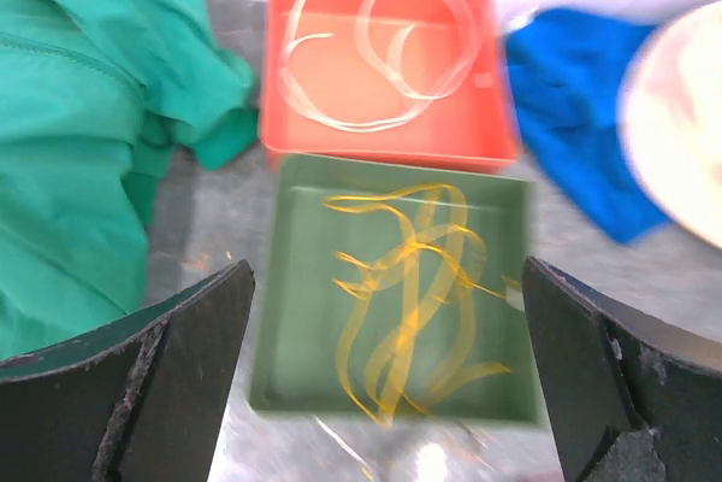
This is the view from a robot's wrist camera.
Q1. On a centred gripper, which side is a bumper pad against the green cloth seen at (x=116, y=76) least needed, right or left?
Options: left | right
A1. right

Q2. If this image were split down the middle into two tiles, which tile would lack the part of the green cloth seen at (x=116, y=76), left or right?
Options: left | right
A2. right

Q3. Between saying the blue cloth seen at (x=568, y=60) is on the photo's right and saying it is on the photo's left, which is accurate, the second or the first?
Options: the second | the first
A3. the first

